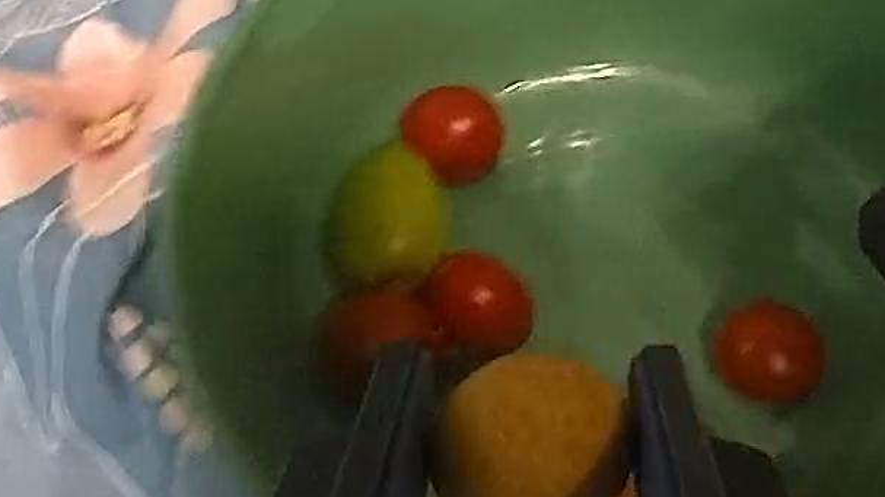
**Which direction of camera yaw, left or right, would bring the green bowl seen at column 704, row 59 closer to the middle of the image? Format: JSON**
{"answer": "right"}

**Of the two upright gridlines in a rule-of-thirds overlay, which one, left or right, is closer to the green bowl seen at column 704, row 59? Format: JSON**
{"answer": "right"}

